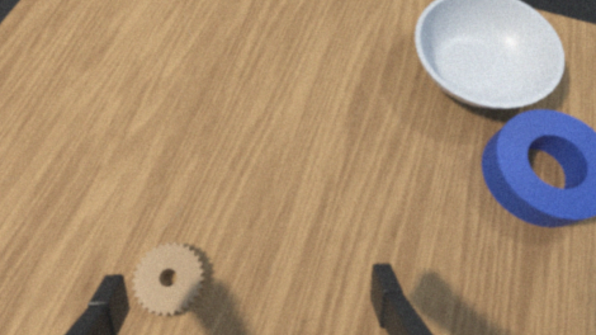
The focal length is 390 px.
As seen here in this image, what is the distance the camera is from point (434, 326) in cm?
20.5

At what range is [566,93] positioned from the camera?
10.19 inches

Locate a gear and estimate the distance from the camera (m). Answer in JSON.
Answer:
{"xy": [154, 279], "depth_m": 0.202}

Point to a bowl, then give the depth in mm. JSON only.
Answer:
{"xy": [488, 50], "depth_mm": 265}

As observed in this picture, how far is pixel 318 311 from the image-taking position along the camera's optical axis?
0.206m

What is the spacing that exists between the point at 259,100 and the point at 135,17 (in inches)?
4.48

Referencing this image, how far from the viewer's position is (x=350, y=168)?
23.5 centimetres

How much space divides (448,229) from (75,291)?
203 mm

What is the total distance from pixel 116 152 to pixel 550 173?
0.260m

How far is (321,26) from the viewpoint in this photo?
274 millimetres

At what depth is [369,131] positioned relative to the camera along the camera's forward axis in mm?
245

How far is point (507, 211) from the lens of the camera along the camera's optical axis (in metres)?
0.228

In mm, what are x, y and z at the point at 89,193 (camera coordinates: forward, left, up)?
(225, 121, -15)

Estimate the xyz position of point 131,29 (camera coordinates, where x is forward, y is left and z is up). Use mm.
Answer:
(269, 117, 97)

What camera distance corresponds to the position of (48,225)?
21.7cm
